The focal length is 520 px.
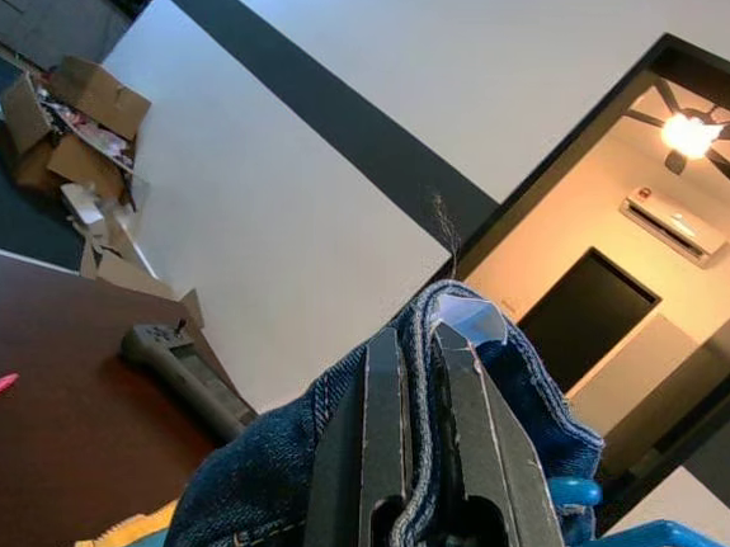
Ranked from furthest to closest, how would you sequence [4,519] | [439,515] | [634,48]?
1. [634,48]
2. [4,519]
3. [439,515]

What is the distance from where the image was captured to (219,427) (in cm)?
53.8

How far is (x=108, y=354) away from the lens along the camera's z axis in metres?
0.539

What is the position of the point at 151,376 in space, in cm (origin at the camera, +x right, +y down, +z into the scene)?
(-22.8, 11.0, 56.1)

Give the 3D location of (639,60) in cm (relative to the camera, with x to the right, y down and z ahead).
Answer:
(79.6, -62.0, 147.5)

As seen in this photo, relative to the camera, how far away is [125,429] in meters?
0.468

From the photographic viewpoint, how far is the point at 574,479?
0.373ft

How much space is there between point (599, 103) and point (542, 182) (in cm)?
28.1

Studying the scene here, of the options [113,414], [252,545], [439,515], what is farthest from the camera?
[113,414]

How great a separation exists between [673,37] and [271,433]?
177.1cm

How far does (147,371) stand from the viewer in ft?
1.832

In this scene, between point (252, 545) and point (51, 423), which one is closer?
point (252, 545)

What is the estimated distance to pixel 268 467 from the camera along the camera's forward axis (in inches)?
4.15

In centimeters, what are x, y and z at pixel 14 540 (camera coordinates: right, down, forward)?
(-21.5, 16.4, 32.5)

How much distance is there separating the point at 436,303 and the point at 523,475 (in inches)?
1.88

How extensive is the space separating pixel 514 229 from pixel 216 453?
5.015 ft

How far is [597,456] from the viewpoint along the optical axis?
4.61 inches

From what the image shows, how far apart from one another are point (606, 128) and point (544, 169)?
0.762 ft

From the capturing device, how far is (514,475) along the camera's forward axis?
6.8 cm

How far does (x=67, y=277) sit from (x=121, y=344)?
11.9 centimetres

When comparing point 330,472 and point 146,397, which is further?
point 146,397

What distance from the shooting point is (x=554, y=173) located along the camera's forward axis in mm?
1510

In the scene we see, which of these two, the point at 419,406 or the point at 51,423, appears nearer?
the point at 419,406
